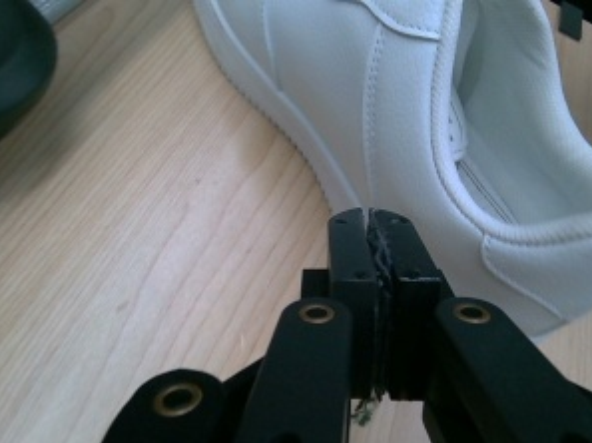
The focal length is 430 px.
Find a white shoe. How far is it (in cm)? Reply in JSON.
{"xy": [405, 88], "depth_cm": 15.0}
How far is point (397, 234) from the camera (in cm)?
10.1
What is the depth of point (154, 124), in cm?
20.9
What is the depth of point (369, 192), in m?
0.175
